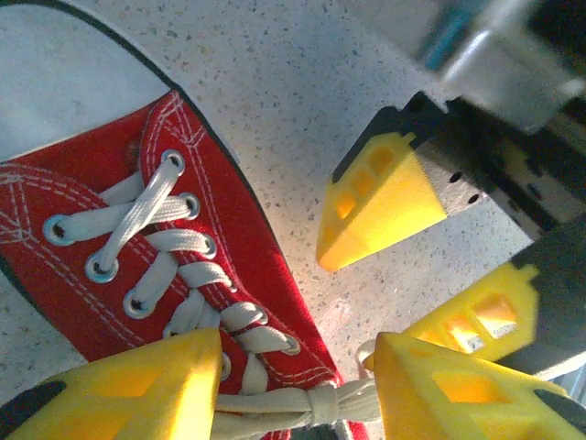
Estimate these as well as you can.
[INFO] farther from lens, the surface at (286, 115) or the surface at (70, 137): the surface at (286, 115)
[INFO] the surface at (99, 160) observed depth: 11.3 cm
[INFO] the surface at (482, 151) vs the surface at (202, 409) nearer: the surface at (202, 409)
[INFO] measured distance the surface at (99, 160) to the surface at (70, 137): 1.0 cm
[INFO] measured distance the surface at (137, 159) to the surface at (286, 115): 9.5 cm
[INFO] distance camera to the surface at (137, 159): 12.2 cm
